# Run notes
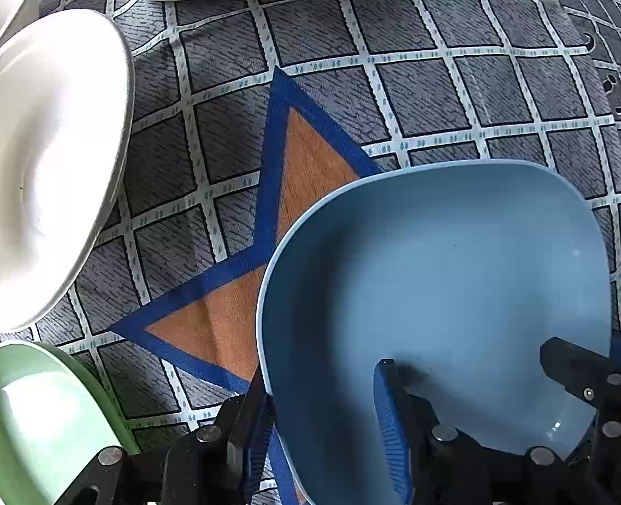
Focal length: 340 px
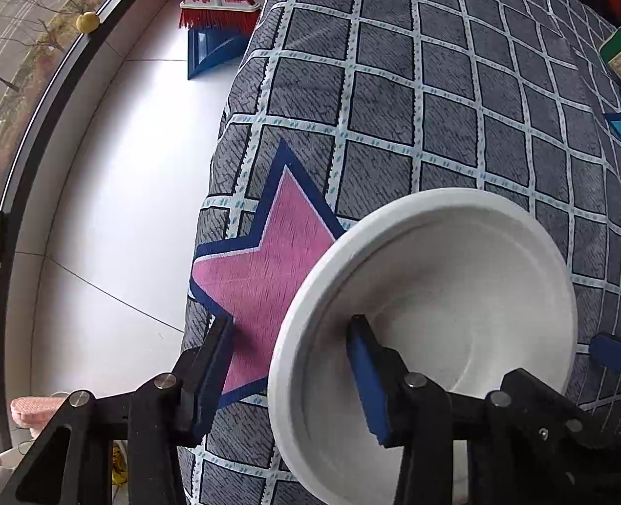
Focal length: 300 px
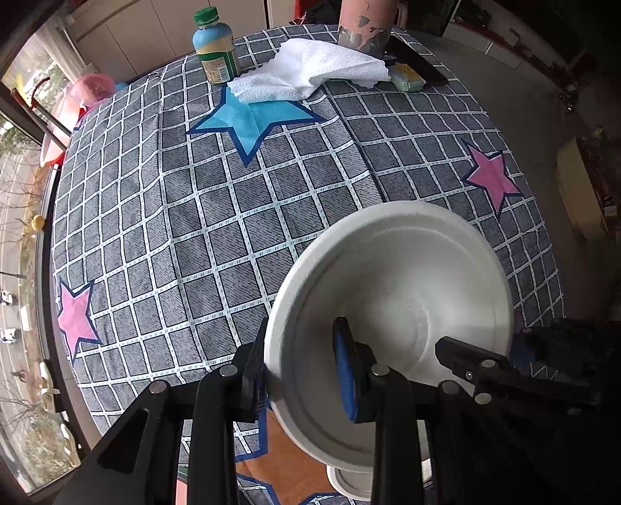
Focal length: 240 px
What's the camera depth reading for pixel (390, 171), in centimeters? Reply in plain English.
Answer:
Pixel (390, 171) sits 27.3 centimeters from the camera.
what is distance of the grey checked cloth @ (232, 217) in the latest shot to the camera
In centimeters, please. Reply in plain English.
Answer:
Measured from the camera, the grey checked cloth @ (232, 217) in the latest shot is 24.7 centimeters away.
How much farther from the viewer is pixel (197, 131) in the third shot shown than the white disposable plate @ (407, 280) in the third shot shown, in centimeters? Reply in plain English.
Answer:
With the white disposable plate @ (407, 280) in the third shot shown set to zero depth, pixel (197, 131) in the third shot shown sits at 14.2 centimeters.
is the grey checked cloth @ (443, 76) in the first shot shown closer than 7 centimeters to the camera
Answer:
No
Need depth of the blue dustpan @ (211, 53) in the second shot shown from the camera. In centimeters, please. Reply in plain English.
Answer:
The blue dustpan @ (211, 53) in the second shot shown has a depth from the camera of 69.9 centimeters.
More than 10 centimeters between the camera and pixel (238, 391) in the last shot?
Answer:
No
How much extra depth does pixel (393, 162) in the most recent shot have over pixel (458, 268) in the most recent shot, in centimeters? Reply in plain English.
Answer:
Relative to pixel (458, 268) in the most recent shot, pixel (393, 162) in the most recent shot is further back by 16.4 centimeters.
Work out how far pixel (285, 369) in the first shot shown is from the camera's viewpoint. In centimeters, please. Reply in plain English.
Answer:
Pixel (285, 369) in the first shot shown lies at roughly 10.6 centimeters from the camera.
